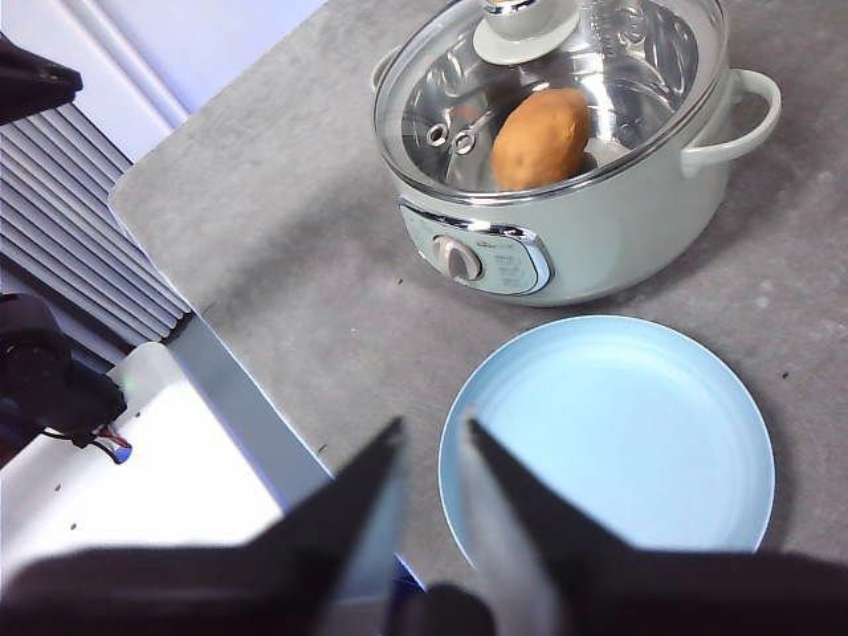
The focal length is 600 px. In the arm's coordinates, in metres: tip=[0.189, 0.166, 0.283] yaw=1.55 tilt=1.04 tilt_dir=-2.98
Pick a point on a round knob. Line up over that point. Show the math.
Round knob: at (457, 261)
Where the gripper would land: (565, 635)
Gap right in the image ≈ -0.037 m
Gap up in the image ≈ 0.215 m
Image right, in the arm's axes = (cos(yaw), sin(yaw)) = (cos(1.55), sin(1.55)) = (0.021, 1.000)
Image up, in the arm's axes = (-sin(yaw), cos(yaw)) = (-1.000, 0.021)
Move = gap right × image right + gap up × image up = -0.037 × (0.021, 1.000) + 0.215 × (-1.000, 0.021) = (-0.216, -0.032) m
Goal = tip + move = (0.189, 0.166) + (-0.216, -0.032) = (-0.027, 0.134) m
Length of the move = √((-0.216)² + (-0.032)²) = 0.218 m
Lined up already (within 0.02 m)? 0.218 ≥ 0.02, so no
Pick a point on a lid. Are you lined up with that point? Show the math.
Lid: at (643, 58)
Where the gripper would land: (565, 635)
Gap right in the image ≈ 0.113 m
Gap up in the image ≈ 0.370 m
Image right, in the arm's axes = (cos(yaw), sin(yaw)) = (cos(1.55), sin(1.55)) = (0.021, 1.000)
Image up, in the arm's axes = (-sin(yaw), cos(yaw)) = (-1.000, 0.021)
Move = gap right × image right + gap up × image up = 0.113 × (0.021, 1.000) + 0.370 × (-1.000, 0.021) = (-0.368, 0.121) m
Goal = tip + move = (0.189, 0.166) + (-0.368, 0.121) = (-0.179, 0.287) m
Length of the move = √((-0.368)² + 0.121²) = 0.387 m
Lined up (within 0.02 m)? 0.387 ≥ 0.02, so no
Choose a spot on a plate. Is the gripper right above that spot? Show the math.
Plate: at (619, 411)
Where the gripper would land: (565, 635)
Gap right in the image ≈ 0.052 m
Gap up in the image ≈ 0.129 m
Image right, in the arm's axes = (cos(yaw), sin(yaw)) = (cos(1.55), sin(1.55)) = (0.021, 1.000)
Image up, in the arm's axes = (-sin(yaw), cos(yaw)) = (-1.000, 0.021)
Move = gap right × image right + gap up × image up = 0.052 × (0.021, 1.000) + 0.129 × (-1.000, 0.021) = (-0.128, 0.055) m
Goal = tip + move = (0.189, 0.166) + (-0.128, 0.055) = (0.061, 0.221) m
Length of the move = √((-0.128)² + 0.055²) = 0.139 m
Lined up (within 0.02 m)? 0.139 ≥ 0.02, so no
